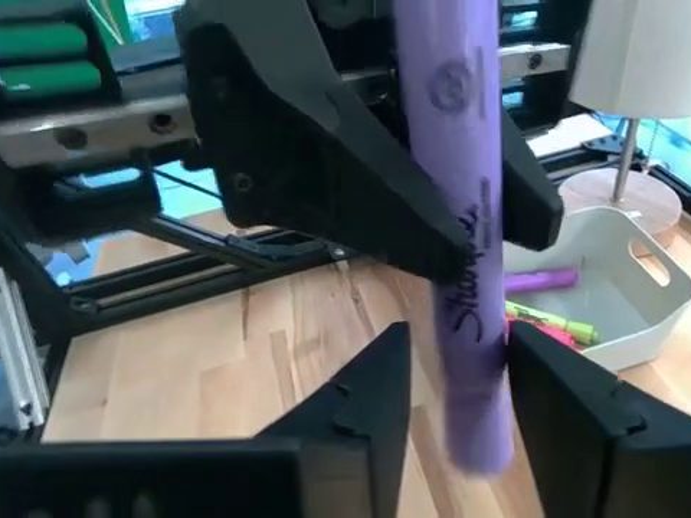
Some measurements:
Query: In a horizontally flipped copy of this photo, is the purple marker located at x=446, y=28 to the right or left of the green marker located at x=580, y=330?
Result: Right.
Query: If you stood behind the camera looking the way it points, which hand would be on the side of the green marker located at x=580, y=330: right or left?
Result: Right.
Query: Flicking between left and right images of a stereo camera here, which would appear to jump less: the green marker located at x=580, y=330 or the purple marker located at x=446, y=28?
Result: The green marker.
